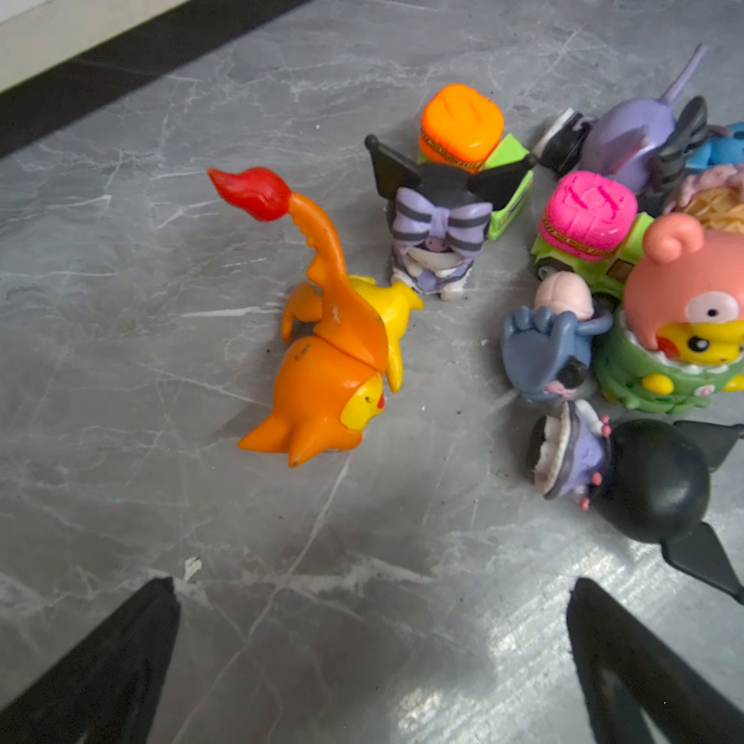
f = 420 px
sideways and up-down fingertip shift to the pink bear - 9.6 centimeters to the right and 5.5 centimeters up.
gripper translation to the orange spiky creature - 1.3 centimeters to the left, 3.0 centimeters up and 5.7 centimeters forward.
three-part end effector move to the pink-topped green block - 7.9 centimeters to the right, 6.6 centimeters up and 9.2 centimeters forward.
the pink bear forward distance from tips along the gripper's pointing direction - 4.9 centimeters.
